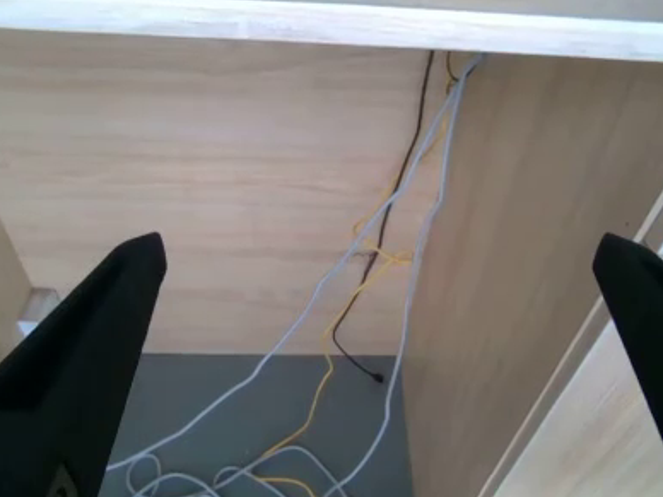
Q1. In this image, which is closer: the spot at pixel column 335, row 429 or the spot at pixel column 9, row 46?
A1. the spot at pixel column 9, row 46

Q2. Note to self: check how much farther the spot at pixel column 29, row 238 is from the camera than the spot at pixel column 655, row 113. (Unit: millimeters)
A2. 622 mm

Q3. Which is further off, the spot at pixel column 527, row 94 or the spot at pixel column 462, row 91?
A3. the spot at pixel column 462, row 91

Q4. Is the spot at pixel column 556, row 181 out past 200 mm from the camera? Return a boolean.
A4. true

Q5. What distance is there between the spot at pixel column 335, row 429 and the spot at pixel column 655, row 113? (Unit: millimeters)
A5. 879 mm

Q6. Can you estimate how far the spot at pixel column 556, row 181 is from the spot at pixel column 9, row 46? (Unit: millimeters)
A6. 700 mm

